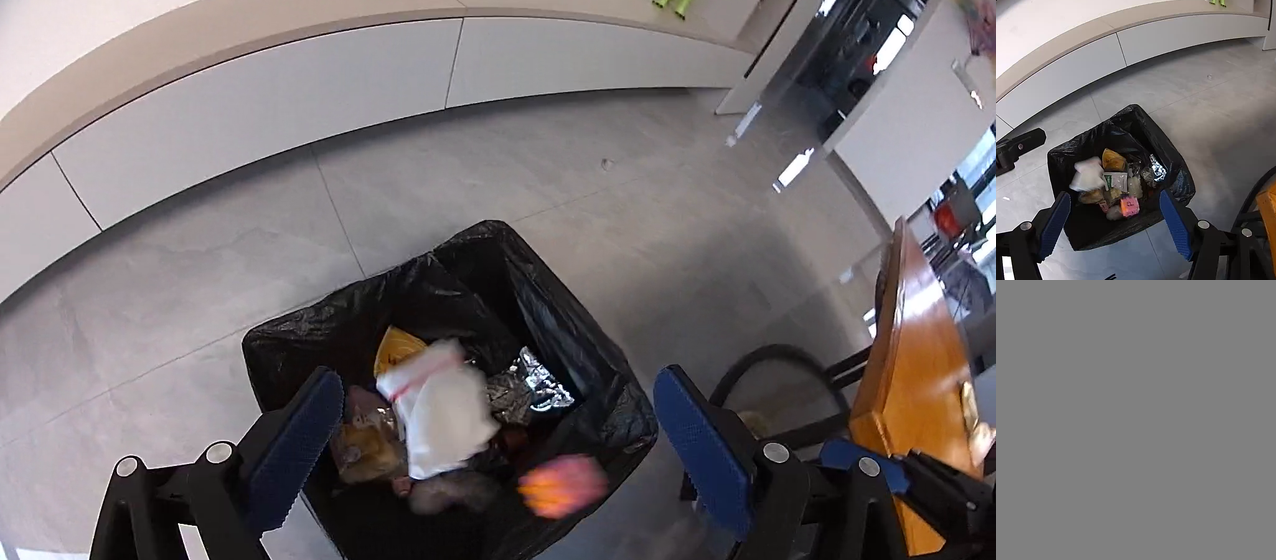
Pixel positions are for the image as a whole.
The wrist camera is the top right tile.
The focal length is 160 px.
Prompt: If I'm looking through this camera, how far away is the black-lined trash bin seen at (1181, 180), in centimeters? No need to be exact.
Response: Around 35 cm.

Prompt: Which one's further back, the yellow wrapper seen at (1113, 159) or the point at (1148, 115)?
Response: The yellow wrapper seen at (1113, 159).

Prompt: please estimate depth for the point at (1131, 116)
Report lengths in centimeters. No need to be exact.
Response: Around 48 cm.

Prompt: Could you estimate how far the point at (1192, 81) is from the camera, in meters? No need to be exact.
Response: Around 0.76 m.

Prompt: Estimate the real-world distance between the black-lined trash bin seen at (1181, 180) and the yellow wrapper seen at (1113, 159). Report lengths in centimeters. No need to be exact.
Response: Around 24 cm.

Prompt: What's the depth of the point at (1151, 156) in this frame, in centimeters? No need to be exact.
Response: Around 49 cm.

